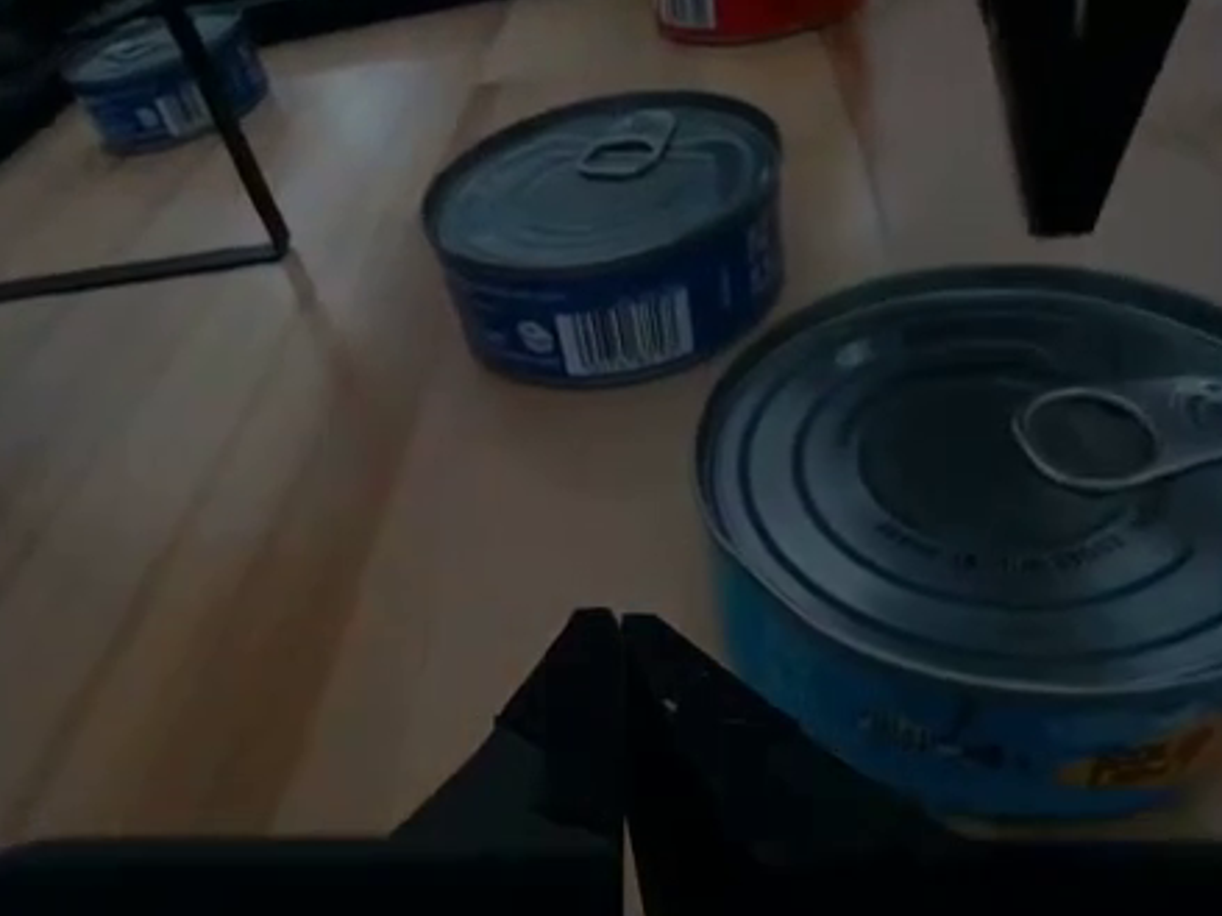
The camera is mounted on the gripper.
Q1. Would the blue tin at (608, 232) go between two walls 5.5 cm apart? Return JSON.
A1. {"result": false}

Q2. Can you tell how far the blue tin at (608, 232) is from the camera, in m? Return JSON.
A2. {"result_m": 0.192}

